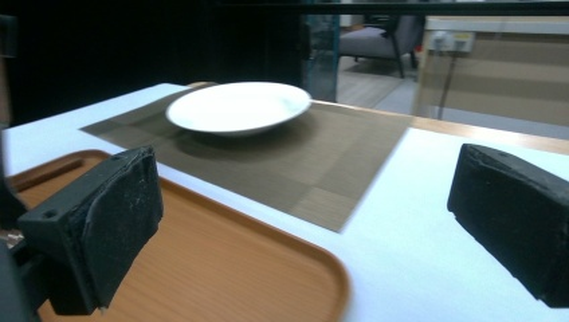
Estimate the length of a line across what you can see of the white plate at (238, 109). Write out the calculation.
Physical size ≈ 20.8 cm
Opposite edges: (168, 108), (307, 108)
Size in pixels = 307 - 168 = 139 px
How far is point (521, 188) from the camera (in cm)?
6.3
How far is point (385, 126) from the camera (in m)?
0.43
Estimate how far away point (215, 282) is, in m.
0.21
